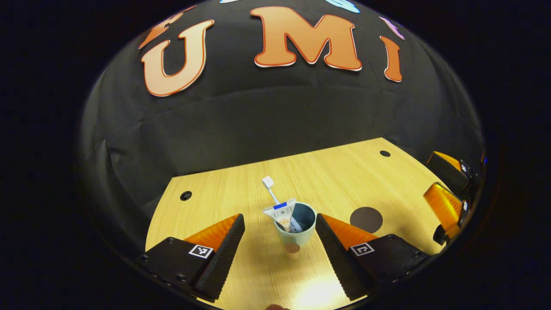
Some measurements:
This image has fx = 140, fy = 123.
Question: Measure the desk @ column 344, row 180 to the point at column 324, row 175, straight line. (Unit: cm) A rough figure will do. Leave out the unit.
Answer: 7

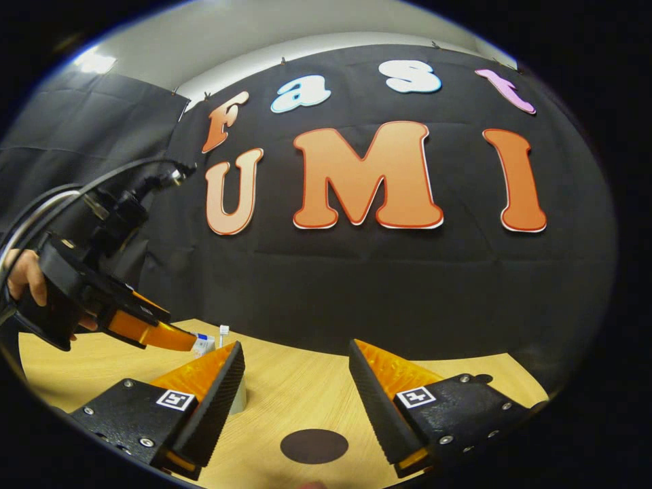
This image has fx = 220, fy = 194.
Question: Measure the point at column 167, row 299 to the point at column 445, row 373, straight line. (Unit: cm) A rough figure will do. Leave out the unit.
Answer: 96

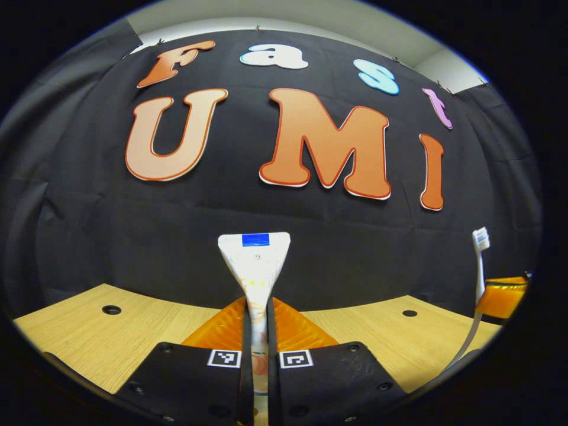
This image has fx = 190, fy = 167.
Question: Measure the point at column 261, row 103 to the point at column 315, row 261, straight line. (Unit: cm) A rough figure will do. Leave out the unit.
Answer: 50

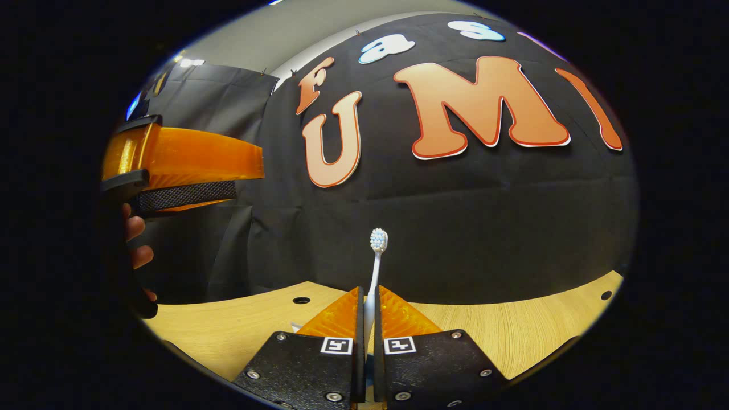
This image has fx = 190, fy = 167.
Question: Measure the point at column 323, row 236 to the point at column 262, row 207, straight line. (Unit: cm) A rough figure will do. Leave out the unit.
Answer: 33

